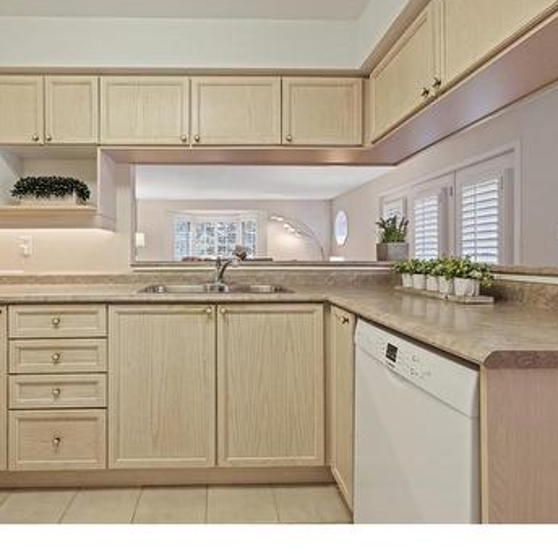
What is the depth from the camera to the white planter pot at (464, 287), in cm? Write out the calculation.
Opposite edges: (453, 287), (479, 287)
Physical span across the line of sight ≈ 10.2 cm
Apparent span = 479 - 453 = 26 px
Focal length ≈ 480 px
Distance = focal length * physical span / apparent span = 480 * 10.2 / 26 = 188.3 cm
